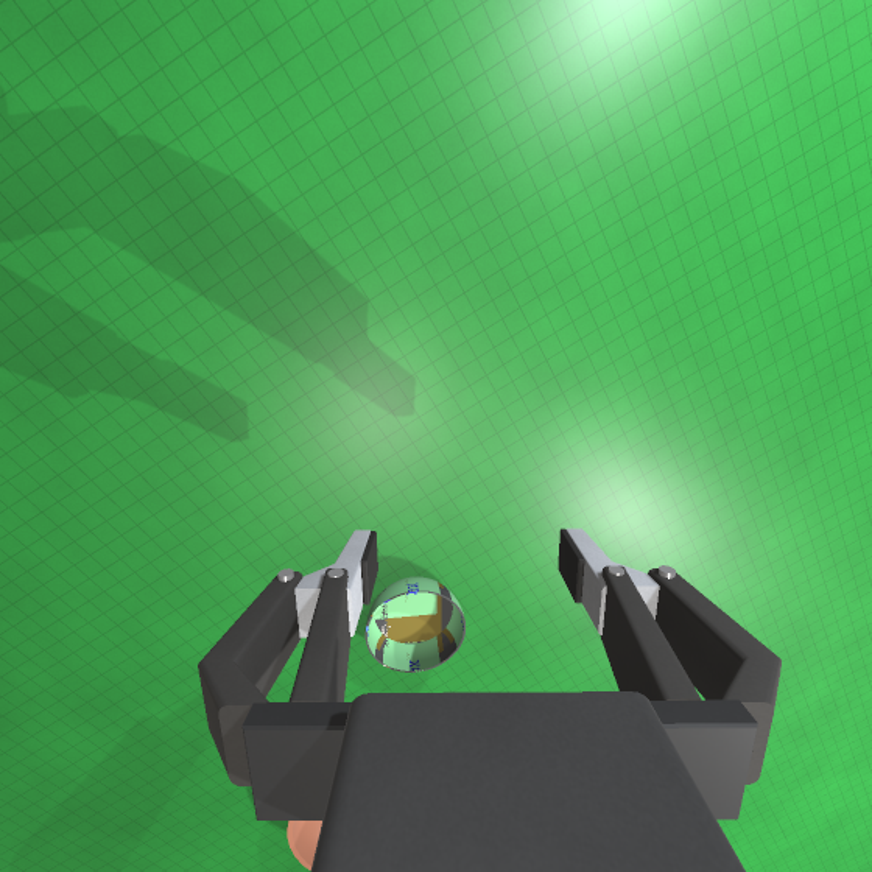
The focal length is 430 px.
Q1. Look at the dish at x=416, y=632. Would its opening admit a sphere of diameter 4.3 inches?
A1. no

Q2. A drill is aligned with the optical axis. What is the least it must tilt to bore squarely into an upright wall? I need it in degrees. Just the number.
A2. 70

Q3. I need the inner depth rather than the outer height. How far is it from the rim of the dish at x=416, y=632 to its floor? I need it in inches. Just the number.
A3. 0.6

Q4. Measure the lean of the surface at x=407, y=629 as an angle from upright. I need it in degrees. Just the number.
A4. 90

